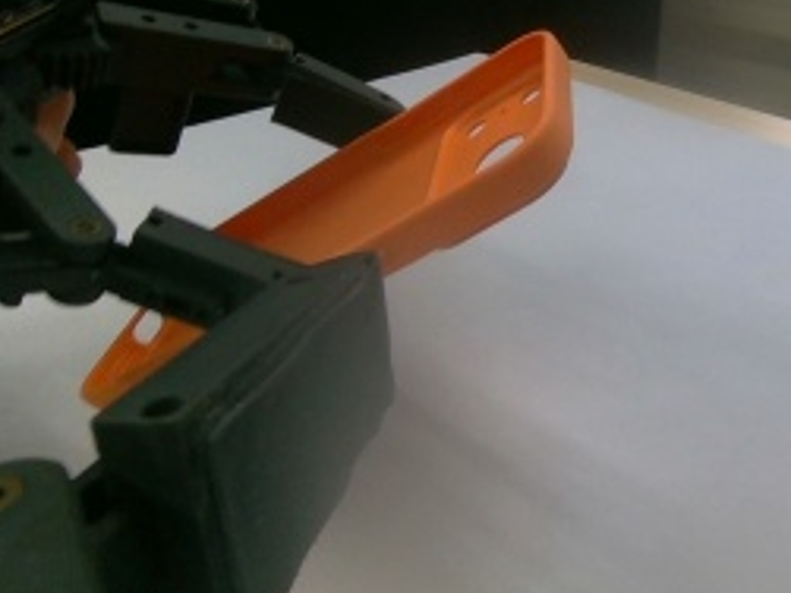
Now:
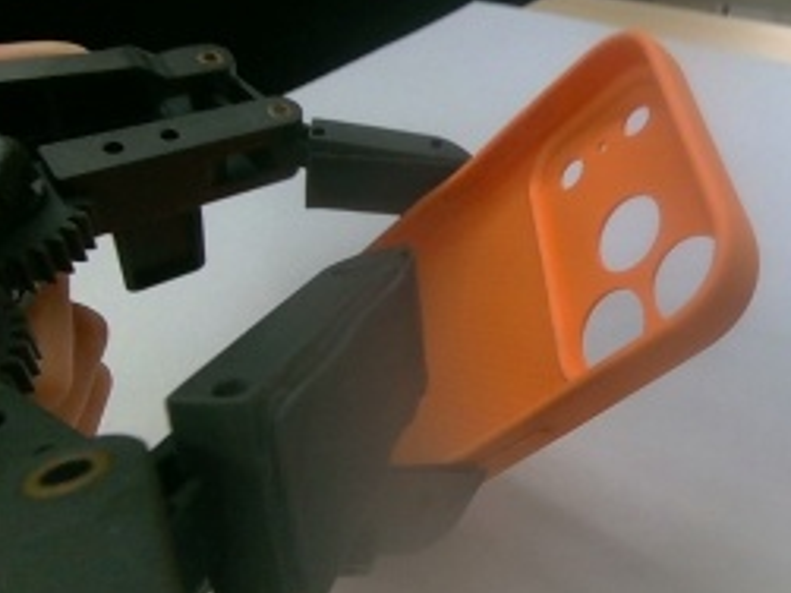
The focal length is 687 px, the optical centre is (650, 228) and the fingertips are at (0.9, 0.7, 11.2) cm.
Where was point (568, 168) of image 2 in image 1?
[476, 126]
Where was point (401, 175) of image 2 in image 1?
[349, 108]
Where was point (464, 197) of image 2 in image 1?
[394, 144]
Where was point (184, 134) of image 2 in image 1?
[201, 29]
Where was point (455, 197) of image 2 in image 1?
[386, 142]
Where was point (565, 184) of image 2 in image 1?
[470, 136]
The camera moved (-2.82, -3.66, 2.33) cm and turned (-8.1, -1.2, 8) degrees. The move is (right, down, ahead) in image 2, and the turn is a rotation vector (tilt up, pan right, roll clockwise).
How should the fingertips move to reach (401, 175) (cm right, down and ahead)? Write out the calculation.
Match in image 1: (349, 108)
Lens distortion: small
With the camera's turn undone = (349, 108) rotated by (8.1, 1.2, -8) degrees = (336, 50)
Disparity in y = 50 - 175 = -125 px
Pixels from centre = 50 - 228 = -178 px
Depth = (focal length × move down - pixels from centre × move ahead) / disparity = (687 × (-3.66) - (-178) × 2.33) / (-125) = (-2514.42 - (-414.74)) / (-125) = -2099.68 / (-125) = 16.8 cm
Right of the camera = (x - centre x) × depth / focal length = (401 - 650) × 16.8 / 687 = -6.1 cm
Down from the camera = (y - centre y) × depth / focal length = (175 - 228) × 16.8 / 687 = -1.3 cm
Offset = (right, down, depth) - fingertips = (-6.1, -1.3, 16.8) - (0.9, 0.7, 11.2) = (-7.0, -2.0, 5.6) cm
Would the fingertips close on that exact spot? no
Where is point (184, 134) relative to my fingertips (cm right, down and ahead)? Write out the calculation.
Match in image 1: (201, 29)
Lens distortion: small
With the camera's turn undone = (201, 29) rotated by (8.1, 1.2, -8) degrees = (171, -10)
Disparity in y = -10 - 134 = -144 px
Pixels from centre = -10 - 228 = -238 px
Depth = (focal length × move down - pixels from centre × move ahead) / disparity = (687 × (-3.66) - (-238) × 2.33) / (-144) = (-2514.42 - (-554.54)) / (-144) = -1959.88 / (-144) = 13.6 cm
Right of the camera = (x - centre x) × depth / focal length = (184 - 650) × 13.6 / 687 = -9.2 cm
Down from the camera = (y - centre y) × depth / focal length = (134 - 228) × 13.6 / 687 = -1.9 cm
Offset = (right, down, depth) - fingertips = (-9.2, -1.9, 13.6) - (0.9, 0.7, 11.2) = (-10.1, -2.6, 2.4) cm
Would the fingertips close on that exact spot? no
